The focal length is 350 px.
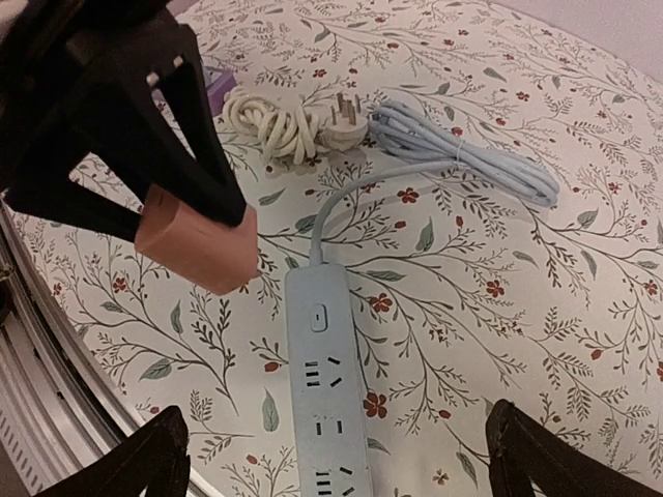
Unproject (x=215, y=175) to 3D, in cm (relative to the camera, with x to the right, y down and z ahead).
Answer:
(-4.4, -2.7, 12.7)

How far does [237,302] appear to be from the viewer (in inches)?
10.46

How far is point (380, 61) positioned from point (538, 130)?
0.197 metres

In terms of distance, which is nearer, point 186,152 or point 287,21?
point 186,152

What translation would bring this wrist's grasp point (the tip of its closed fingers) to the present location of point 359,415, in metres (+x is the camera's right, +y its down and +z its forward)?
(0.015, 0.049, 0.102)

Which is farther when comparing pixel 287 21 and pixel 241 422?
pixel 287 21

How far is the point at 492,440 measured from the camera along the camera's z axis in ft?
0.288

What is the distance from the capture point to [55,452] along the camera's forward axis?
0.706 feet

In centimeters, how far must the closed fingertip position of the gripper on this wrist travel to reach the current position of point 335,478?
12.1

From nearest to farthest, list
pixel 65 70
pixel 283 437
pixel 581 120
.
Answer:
pixel 65 70 → pixel 283 437 → pixel 581 120

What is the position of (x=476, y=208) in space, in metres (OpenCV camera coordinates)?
(0.120, -0.032, 0.279)

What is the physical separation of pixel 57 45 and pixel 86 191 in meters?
0.056

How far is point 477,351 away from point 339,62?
0.347 metres

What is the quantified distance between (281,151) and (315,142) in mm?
31

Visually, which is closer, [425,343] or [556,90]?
[425,343]

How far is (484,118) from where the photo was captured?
32.3 cm

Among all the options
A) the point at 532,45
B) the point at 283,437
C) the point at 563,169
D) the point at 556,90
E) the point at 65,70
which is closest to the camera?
the point at 65,70

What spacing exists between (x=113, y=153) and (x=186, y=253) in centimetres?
4.4

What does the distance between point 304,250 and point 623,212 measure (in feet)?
0.999

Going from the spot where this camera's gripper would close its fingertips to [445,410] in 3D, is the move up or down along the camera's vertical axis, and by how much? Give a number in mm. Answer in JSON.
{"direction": "down", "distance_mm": 58}

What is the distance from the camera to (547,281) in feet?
0.799

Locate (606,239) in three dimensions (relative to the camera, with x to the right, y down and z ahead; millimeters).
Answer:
(244, -6, 250)

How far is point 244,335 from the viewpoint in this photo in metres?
0.253

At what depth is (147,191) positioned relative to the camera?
0.135m

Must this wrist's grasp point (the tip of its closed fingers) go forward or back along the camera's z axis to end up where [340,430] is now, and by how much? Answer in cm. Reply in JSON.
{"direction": "forward", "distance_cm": 9.9}

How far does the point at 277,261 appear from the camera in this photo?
0.912 ft

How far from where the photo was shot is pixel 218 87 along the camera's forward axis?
0.345 metres
